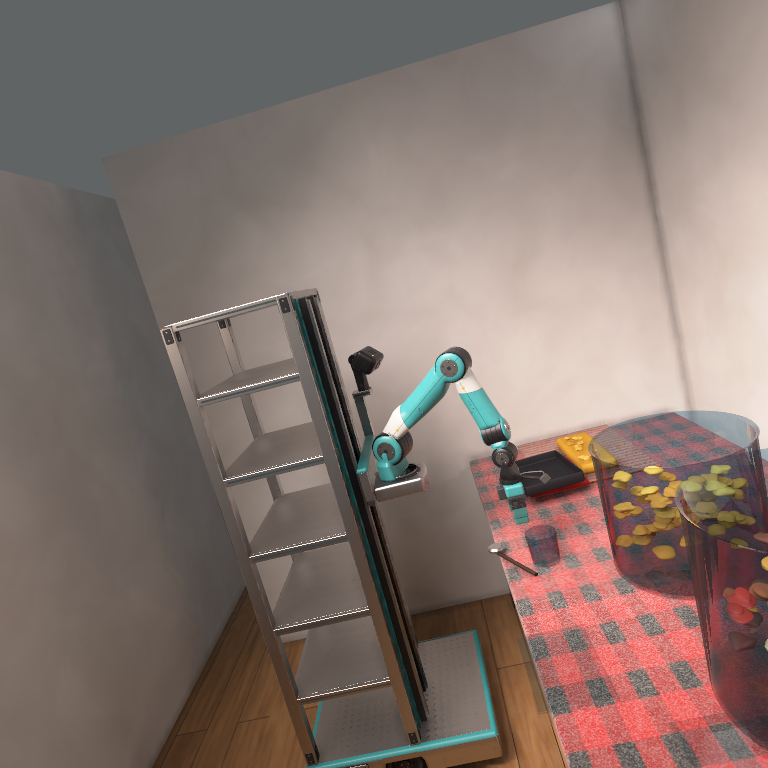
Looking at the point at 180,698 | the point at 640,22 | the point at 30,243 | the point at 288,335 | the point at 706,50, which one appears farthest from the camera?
the point at 180,698

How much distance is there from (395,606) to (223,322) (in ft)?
3.876

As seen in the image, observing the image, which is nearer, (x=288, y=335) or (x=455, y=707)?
(x=288, y=335)

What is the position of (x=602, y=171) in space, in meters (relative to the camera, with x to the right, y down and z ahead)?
(0.928, -0.903, 2.440)

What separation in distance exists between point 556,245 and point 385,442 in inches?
50.69

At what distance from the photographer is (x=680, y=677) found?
1143 mm

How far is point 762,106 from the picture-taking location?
5.373 ft

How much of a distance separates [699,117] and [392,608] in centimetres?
195.7

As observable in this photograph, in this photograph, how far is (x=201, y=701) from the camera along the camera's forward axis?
264.0 cm

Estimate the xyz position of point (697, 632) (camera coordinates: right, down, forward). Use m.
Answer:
(0.682, 0.540, 1.249)

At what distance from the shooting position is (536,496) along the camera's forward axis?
81.35 inches

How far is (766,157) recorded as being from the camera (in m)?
1.676

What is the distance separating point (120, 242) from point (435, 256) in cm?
181.2

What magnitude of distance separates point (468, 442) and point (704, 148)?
4.848 feet

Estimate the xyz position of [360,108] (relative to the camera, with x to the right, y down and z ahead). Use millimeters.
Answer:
(-99, -1166, 2430)

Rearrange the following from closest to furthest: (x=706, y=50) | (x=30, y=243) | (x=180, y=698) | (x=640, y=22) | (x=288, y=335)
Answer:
(x=288, y=335) < (x=706, y=50) < (x=640, y=22) < (x=30, y=243) < (x=180, y=698)

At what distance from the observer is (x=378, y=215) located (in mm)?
2510

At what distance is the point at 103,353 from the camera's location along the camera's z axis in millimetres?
2725

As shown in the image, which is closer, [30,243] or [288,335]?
[288,335]

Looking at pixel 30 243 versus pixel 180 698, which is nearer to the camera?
pixel 30 243

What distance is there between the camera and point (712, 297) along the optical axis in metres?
2.179

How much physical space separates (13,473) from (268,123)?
1.693m

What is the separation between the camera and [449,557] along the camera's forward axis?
280.1 centimetres
